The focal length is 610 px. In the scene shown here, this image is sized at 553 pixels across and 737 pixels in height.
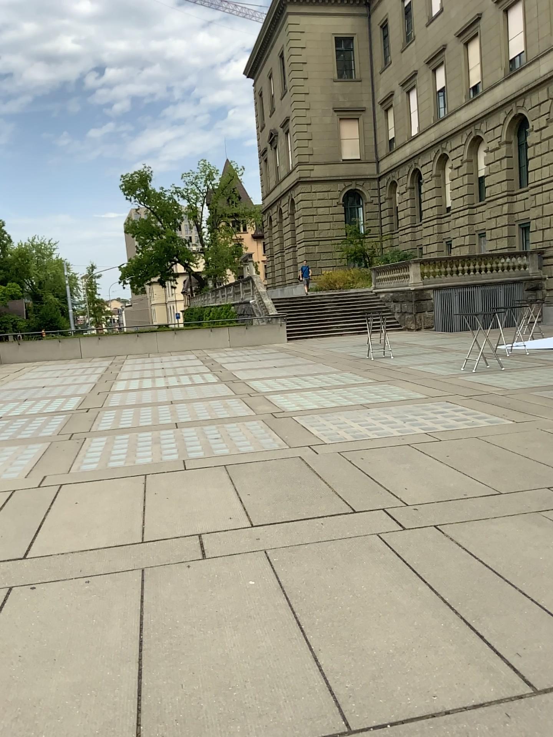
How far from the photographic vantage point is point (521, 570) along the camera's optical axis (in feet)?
10.9

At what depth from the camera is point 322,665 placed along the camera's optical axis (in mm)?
2566

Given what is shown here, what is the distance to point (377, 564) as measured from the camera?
350cm

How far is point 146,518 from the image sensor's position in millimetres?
4438

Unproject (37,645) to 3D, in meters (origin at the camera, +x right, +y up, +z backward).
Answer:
(-1.12, -1.30, -2.86)

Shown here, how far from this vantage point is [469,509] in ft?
14.0

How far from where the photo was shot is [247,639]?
2795mm

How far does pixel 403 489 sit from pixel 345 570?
1457mm

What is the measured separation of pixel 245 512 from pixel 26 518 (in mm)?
1639

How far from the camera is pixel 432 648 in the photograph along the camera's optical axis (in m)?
2.64

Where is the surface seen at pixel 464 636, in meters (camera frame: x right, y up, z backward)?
(0.82, -1.20, -2.71)

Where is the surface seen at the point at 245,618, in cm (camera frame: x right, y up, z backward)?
(-16, -123, -297)

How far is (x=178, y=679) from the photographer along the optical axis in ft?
8.30

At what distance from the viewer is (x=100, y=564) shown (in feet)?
12.2
